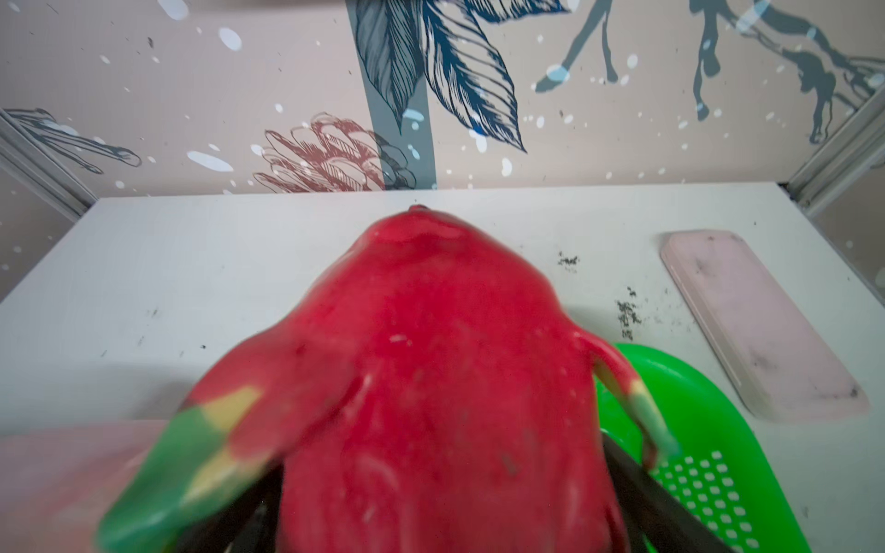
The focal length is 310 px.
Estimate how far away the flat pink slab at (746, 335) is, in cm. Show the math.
True span ≈ 10.2 cm
Edges: (718, 359), (792, 300)
Apparent span = √((792 - 718)² + (359 - 300)²) = 95 px
Distance = focal length × true span / apparent span = 310 × 10.2 / 95 = 33.3 cm
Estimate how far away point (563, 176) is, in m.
0.497
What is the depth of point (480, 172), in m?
0.499
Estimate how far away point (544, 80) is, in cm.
40.1
